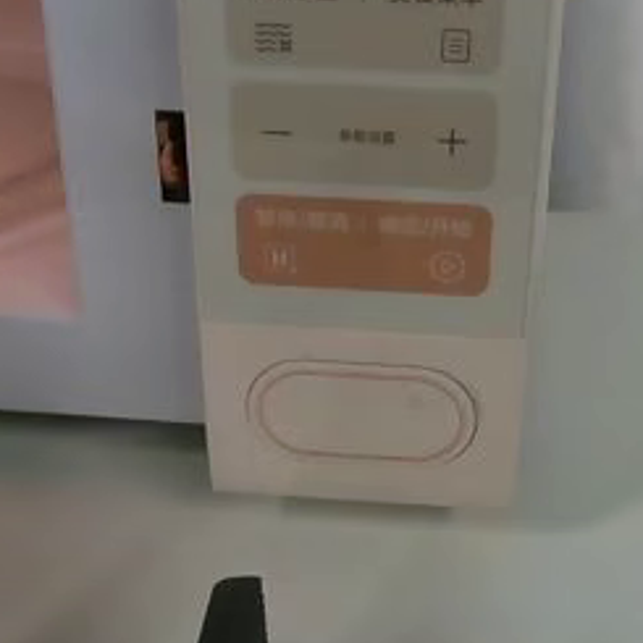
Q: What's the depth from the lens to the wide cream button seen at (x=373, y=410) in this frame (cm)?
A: Maybe 26 centimeters.
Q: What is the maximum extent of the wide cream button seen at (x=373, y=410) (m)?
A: Probably 0.06 meters.
